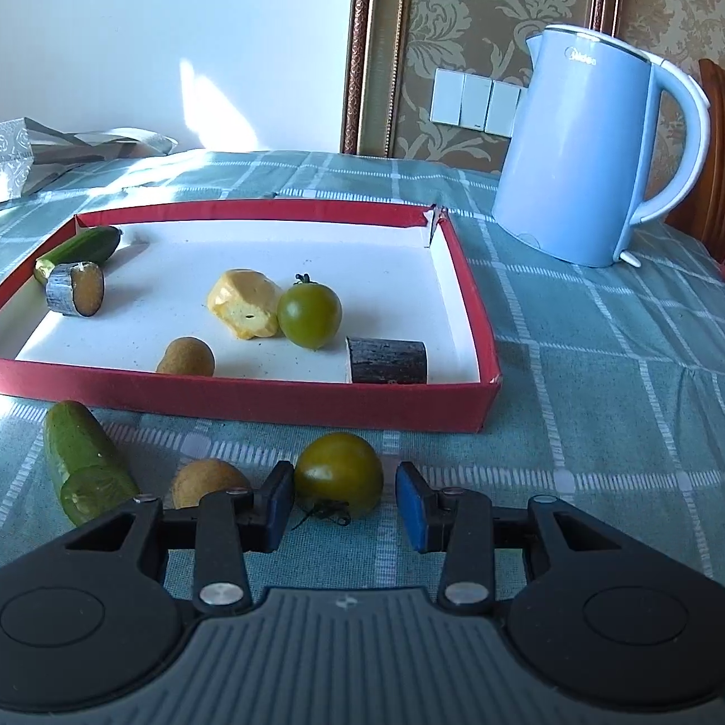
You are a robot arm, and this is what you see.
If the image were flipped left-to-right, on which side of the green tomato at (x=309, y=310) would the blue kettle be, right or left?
Left

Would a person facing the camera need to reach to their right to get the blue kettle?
No

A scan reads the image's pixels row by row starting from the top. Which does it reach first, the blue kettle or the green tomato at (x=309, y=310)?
The blue kettle

